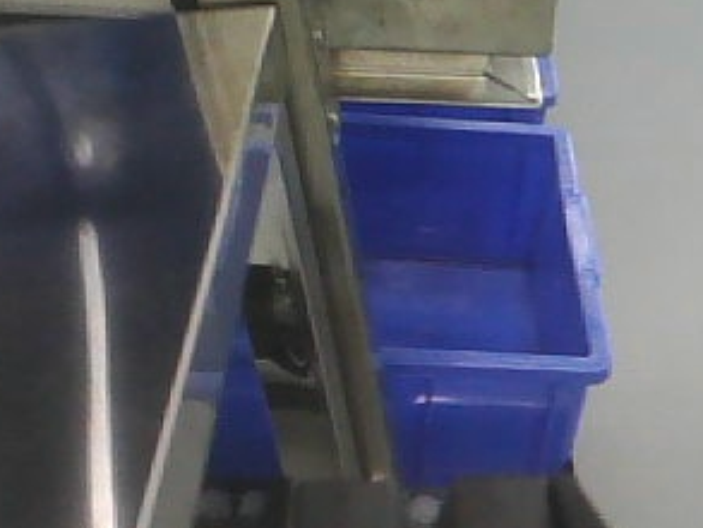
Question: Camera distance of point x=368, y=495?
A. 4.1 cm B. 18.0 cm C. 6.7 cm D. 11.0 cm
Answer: D

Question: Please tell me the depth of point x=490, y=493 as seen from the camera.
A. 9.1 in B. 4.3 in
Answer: B

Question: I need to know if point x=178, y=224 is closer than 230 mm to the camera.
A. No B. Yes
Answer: A

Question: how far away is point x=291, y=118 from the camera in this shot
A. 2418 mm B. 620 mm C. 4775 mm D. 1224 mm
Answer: B

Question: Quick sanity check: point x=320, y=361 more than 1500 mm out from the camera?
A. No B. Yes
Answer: A

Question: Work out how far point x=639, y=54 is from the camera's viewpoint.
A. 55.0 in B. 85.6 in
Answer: B

